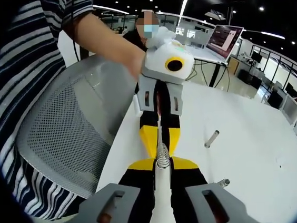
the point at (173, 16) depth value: 3.57m
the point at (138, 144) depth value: 0.25m
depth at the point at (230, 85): 2.59m
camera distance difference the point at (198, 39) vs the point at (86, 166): 3.68m
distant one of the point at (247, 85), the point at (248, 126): the point at (247, 85)
